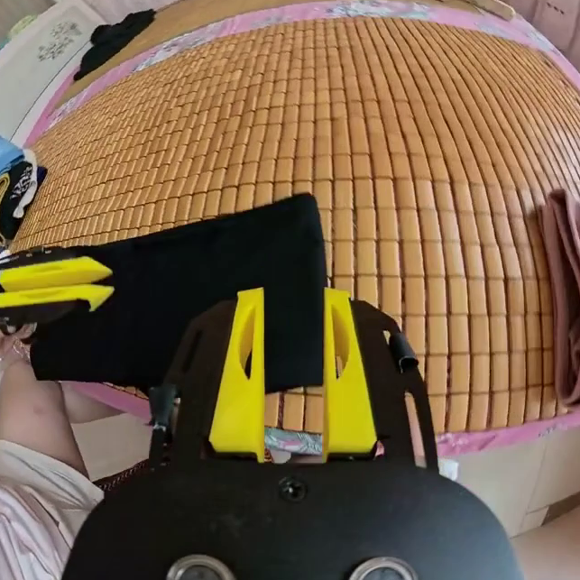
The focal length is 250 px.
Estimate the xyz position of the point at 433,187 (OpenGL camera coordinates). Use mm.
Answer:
(148, 106, -224)

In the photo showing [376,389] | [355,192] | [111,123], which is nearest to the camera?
[376,389]

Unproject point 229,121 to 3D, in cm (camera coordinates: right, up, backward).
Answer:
(-8.7, 23.9, -30.7)

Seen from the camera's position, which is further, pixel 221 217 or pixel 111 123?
pixel 111 123

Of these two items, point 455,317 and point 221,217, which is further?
point 221,217

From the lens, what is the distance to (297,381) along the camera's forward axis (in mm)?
212

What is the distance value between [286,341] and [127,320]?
191 mm

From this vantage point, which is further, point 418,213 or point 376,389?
point 418,213

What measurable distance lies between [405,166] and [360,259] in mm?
119

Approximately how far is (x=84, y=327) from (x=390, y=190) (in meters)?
0.410

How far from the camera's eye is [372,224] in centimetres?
22.9

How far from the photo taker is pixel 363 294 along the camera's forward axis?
218 millimetres

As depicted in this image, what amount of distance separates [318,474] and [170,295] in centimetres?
24.9

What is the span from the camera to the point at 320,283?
0.225 meters

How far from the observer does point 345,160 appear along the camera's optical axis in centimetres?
25.0

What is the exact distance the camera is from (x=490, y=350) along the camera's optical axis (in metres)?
0.181

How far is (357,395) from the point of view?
6.9cm

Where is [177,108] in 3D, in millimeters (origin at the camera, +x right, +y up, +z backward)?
(-197, 314, -348)

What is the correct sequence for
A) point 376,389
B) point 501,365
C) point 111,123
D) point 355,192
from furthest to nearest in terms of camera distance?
point 111,123
point 355,192
point 501,365
point 376,389

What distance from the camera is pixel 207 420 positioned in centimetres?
6.3

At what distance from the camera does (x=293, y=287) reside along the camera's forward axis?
0.229 m

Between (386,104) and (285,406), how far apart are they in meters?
0.368

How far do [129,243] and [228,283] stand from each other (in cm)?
16.2
